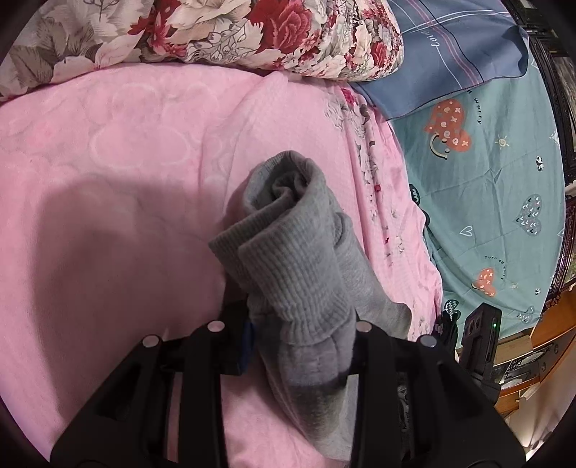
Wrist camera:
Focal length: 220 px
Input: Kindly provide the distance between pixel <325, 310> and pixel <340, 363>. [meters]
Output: 0.023 m
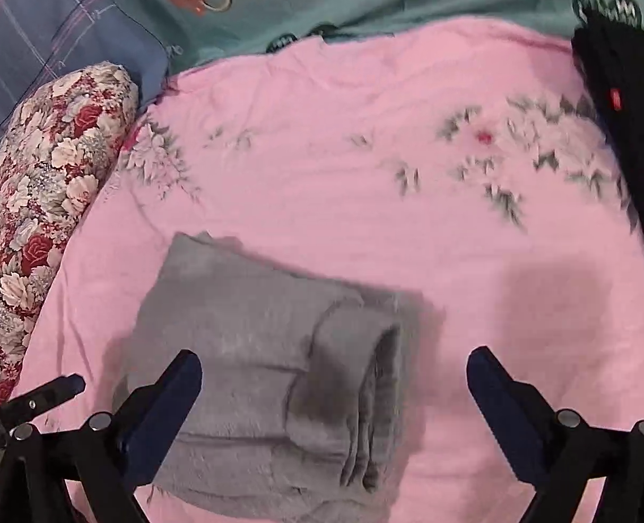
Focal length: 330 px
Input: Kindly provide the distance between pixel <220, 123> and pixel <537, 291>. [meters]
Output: 0.481 m
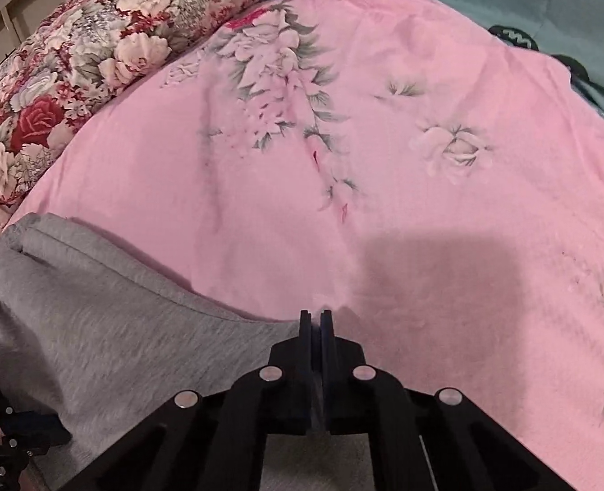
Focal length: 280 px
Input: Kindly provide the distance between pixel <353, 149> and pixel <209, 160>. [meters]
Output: 0.102 m
